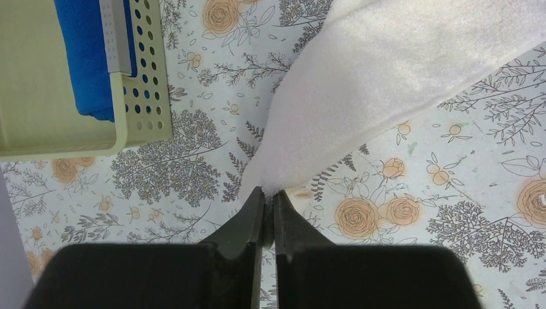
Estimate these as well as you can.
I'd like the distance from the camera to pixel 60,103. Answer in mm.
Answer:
338 millimetres
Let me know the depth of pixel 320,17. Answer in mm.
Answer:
246 millimetres
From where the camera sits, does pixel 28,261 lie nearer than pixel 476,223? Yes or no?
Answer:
no
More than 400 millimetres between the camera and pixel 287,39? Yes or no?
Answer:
no
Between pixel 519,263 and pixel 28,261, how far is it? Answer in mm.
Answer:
586 millimetres
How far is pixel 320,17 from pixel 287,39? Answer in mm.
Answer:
34 millimetres
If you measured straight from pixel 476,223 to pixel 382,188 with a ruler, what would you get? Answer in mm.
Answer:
81 millimetres
